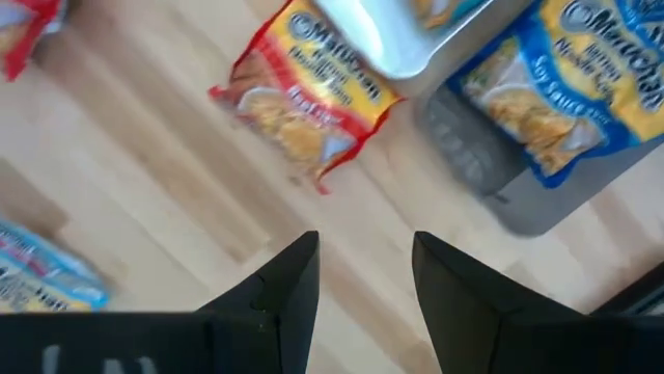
If the image were cropped to keep only x < width / 2, would the part of the dark-grey bin at (477, 167) be cut out?
yes
If this photo were mirrored left to right, would the part of the dark-grey bin at (477, 167) end up on the left half?
yes
